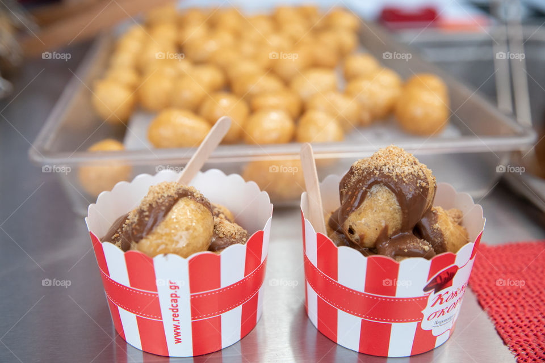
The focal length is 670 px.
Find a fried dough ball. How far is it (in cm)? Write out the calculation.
Pixel: (383, 197)
Edge pixels: (343, 232), (423, 164)
Span in the image = sqrt((423 - 343)**2 + (232 - 164)**2) = 105 px
True span ~ 5.0 cm
Depth = focal length * true span / span in the image = 670 * 5.0 / 105 = 31.9 cm
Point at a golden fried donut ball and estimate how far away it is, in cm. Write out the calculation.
Pixel: (184, 228)
Edge pixels: (138, 250), (211, 214)
Span in the image = sqrt((211 - 138)**2 + (250 - 214)**2) = 81 px
True span ~ 3.8 cm
Depth = focal length * true span / span in the image = 670 * 3.8 / 81 = 31.4 cm
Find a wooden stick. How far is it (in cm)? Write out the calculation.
Pixel: (313, 189)
Edge pixels: (306, 143), (319, 232)
Span in the image = sqrt((319 - 306)**2 + (232 - 143)**2) = 90 px
True span ~ 4.6 cm
Depth = focal length * true span / span in the image = 670 * 4.6 / 90 = 34.2 cm
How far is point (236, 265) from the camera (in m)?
0.318
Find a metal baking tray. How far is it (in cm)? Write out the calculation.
Pixel: (441, 151)
Edge pixels: (39, 134), (533, 131)
Span in the image = sqrt((533 - 39)**2 + (134 - 131)**2) = 494 px
True span ~ 33.6 cm
Depth = focal length * true span / span in the image = 670 * 33.6 / 494 = 45.6 cm
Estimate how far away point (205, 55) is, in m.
0.607
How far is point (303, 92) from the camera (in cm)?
52.8
